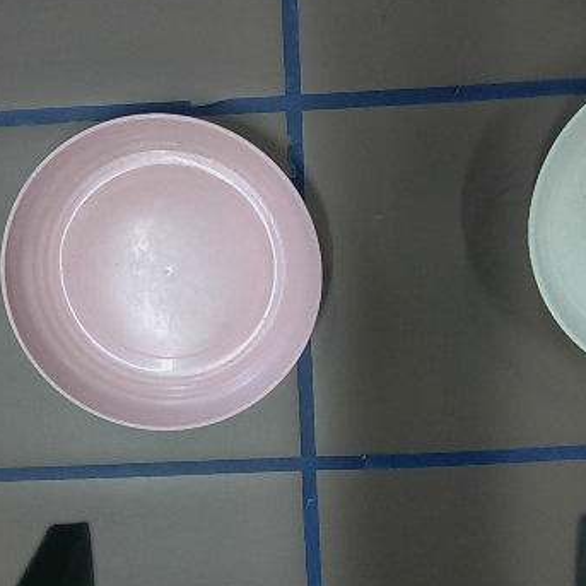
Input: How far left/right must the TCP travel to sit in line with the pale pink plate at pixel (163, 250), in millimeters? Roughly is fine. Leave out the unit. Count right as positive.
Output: -83
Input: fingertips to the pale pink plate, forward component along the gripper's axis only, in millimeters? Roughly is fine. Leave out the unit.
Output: 360
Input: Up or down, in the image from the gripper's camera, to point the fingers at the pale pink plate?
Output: up
